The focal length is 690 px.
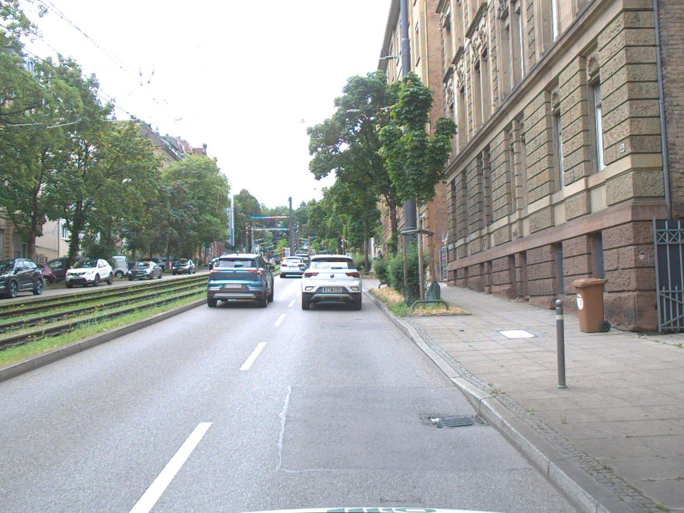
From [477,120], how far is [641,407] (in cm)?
1920

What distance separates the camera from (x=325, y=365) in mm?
9843

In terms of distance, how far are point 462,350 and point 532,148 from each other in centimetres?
875

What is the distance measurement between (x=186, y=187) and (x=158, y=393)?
70363 mm

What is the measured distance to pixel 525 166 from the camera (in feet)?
63.2

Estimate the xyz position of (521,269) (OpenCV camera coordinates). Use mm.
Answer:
(4952, 347, 18999)

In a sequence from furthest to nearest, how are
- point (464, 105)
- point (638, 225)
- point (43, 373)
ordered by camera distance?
point (464, 105) > point (638, 225) > point (43, 373)

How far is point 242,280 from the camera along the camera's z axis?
19.8m

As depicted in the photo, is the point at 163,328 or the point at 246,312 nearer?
the point at 163,328

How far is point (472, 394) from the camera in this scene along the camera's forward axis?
779 centimetres

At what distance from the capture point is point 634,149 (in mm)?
11992

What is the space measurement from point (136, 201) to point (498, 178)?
4139cm

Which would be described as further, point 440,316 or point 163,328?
point 440,316

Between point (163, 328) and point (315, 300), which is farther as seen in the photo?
point (315, 300)

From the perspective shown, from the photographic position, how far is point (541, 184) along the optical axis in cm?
1721

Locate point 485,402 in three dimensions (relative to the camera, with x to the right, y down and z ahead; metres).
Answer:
(1.49, 1.45, 7.18)

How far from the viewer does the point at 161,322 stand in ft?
51.6

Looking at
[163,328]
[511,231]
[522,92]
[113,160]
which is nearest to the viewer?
[163,328]

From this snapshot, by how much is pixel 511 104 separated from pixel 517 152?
1.32m

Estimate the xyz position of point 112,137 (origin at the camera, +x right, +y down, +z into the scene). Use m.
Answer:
(-16.09, -7.96, 48.45)

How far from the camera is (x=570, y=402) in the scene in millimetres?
6623

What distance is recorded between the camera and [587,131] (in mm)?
14299

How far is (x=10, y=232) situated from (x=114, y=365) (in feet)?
151
